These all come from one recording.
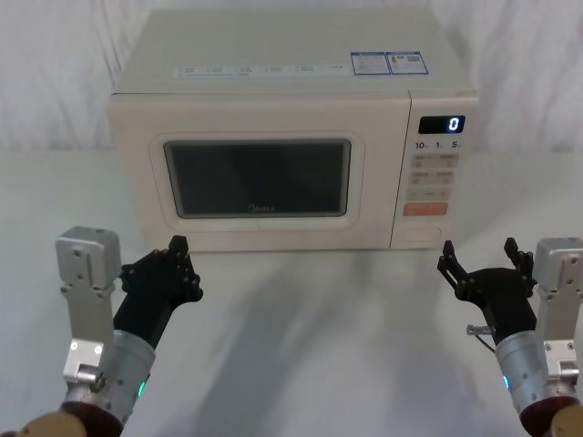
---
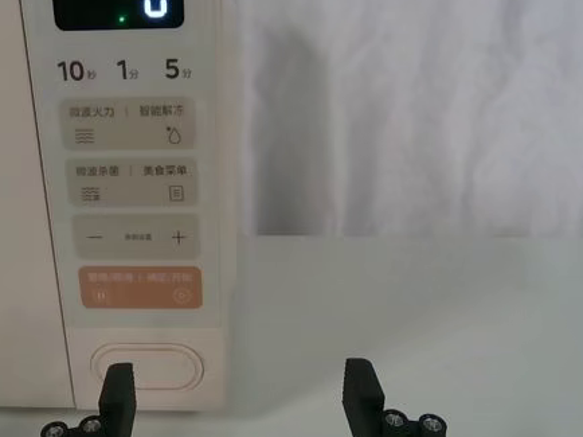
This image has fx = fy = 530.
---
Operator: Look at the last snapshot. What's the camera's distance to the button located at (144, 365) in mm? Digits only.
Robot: 271
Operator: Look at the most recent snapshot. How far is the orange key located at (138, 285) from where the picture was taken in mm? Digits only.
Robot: 254
